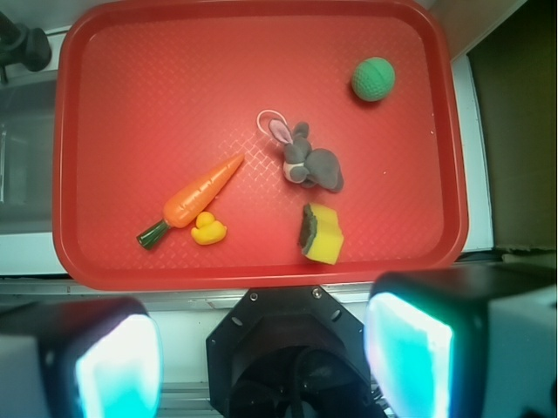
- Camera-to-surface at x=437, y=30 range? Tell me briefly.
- About 29.1 centimeters from the camera.
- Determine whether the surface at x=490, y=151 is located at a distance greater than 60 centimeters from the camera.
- no
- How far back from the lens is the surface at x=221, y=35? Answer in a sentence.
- The depth is 29.7 centimeters.
